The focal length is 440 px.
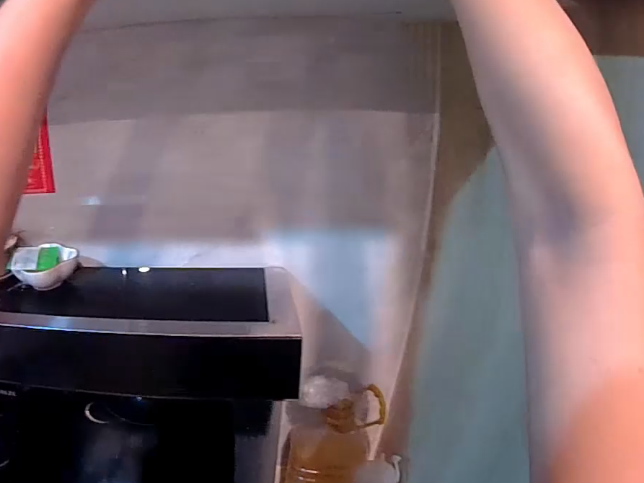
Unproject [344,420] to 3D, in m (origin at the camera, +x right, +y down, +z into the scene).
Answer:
(0.043, 0.261, 0.617)

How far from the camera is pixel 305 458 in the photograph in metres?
0.67

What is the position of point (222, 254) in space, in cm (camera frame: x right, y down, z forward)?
(-14.0, 1.9, 61.0)

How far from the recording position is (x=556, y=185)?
166 millimetres

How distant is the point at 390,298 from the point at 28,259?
0.52 m

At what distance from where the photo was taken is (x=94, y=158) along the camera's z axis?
1.741 feet

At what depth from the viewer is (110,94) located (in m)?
0.50

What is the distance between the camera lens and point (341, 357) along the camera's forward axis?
27.30 inches

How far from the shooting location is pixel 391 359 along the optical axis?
2.349 feet

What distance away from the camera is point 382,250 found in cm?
64.3

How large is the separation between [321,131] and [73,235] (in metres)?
0.38

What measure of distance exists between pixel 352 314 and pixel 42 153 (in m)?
0.51

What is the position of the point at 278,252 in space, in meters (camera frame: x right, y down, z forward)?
(-0.062, 0.016, 0.622)

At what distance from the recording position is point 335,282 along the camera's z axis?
25.63 inches

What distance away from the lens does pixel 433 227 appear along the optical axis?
0.61 meters
